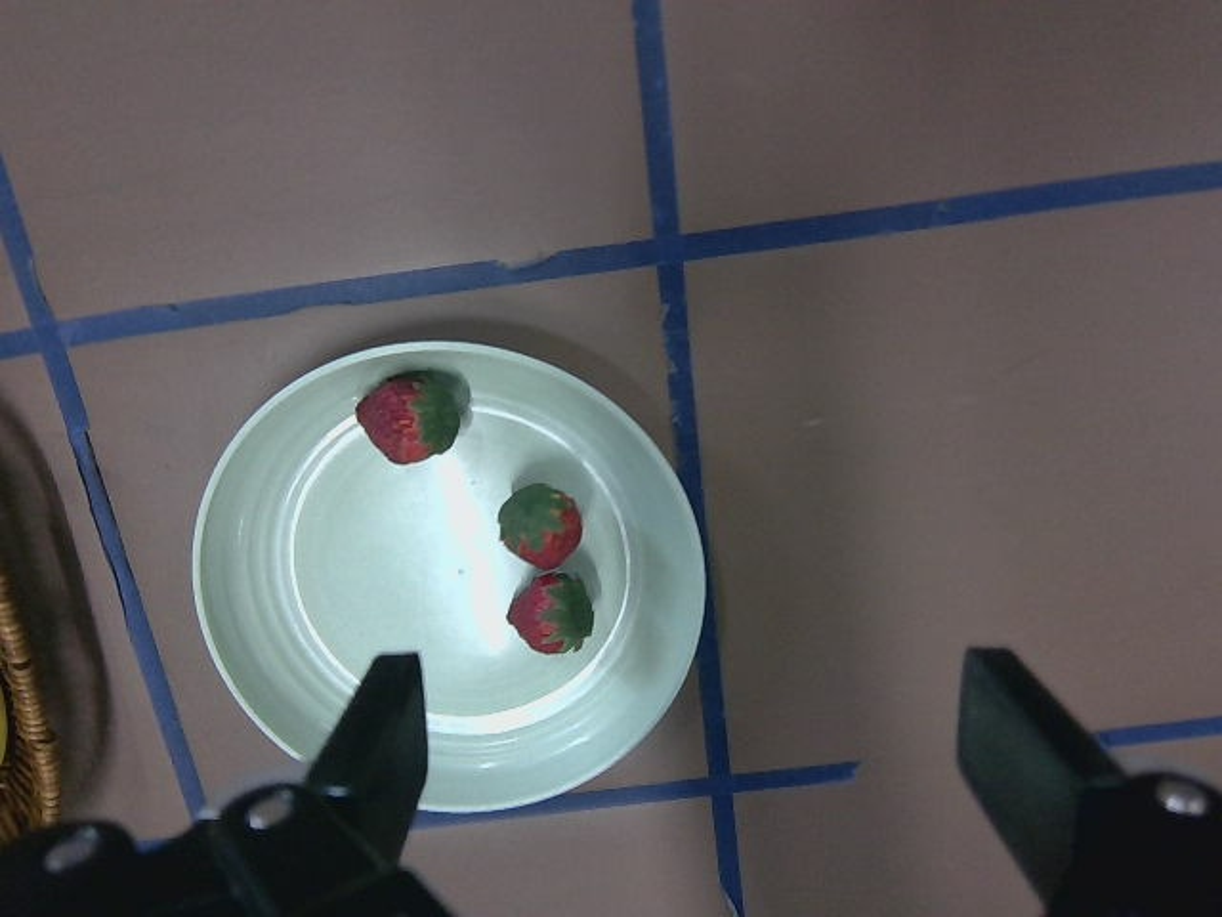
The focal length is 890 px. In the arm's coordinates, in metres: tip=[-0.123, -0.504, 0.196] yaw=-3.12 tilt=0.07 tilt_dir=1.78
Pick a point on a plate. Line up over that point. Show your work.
Plate: at (344, 572)
Where the gripper would land: (660, 417)
Offset right in the image: about -0.127 m
Offset up in the image: about -0.060 m
Image right, in the arm's axes = (cos(yaw), sin(yaw)) = (cos(-3.12), sin(-3.12)) = (-1.000, -0.022)
Image up, in the arm's axes = (-sin(yaw), cos(yaw)) = (0.022, -1.000)
Move = offset right * image right + offset up * image up = -0.127 * (-1.000, -0.022) + (-0.060) * (0.022, -1.000) = (0.126, 0.063) m
Target = tip + move = (-0.123, -0.504) + (0.126, 0.063) = (0.003, -0.441) m
Length of the move = sqrt(0.126^2 + 0.063^2) = 0.141 m
Lined up already (within 0.02 m)? 0.141 >= 0.02, so no
